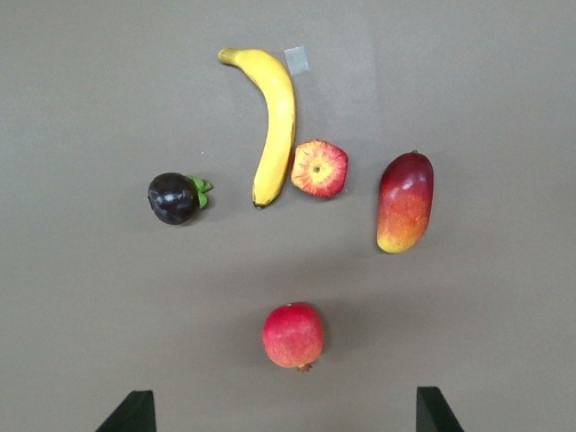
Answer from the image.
The point at (285, 84) is at a depth of 51.4 cm.
Seen from the camera, the point at (4, 254) lies at a depth of 60.4 cm.
From the lens, the point at (150, 301) is about 59.9 cm away.
Measured from the camera, the point at (412, 405) is 59.3 cm away.
